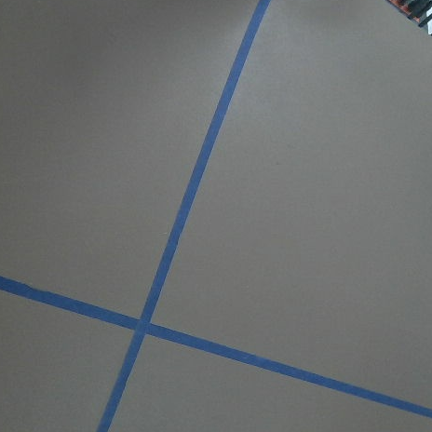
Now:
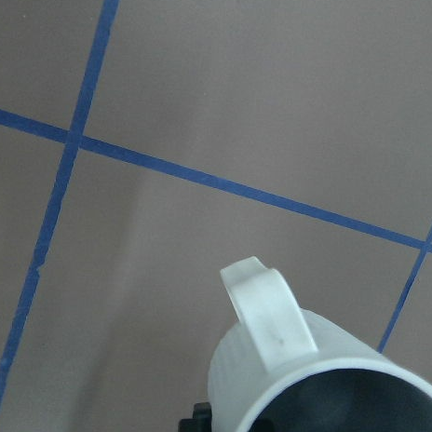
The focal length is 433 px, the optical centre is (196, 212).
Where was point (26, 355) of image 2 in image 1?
out of view
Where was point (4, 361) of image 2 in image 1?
out of view
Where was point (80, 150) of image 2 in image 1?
[146, 335]
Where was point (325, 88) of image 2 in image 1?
[345, 279]
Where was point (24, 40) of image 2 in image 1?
[114, 250]
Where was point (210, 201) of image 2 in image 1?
[251, 378]
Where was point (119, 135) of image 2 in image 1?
[179, 322]
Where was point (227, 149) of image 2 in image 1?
[266, 331]
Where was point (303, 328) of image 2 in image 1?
out of view
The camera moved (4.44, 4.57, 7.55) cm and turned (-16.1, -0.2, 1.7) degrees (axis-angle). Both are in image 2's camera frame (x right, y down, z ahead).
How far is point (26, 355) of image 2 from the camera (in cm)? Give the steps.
Match in image 1: out of view, so can't triangulate
Estimated depth ≈ 34.4 cm
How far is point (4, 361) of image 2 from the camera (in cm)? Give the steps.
Match in image 1: out of view, so can't triangulate
Estimated depth ≈ 33.9 cm
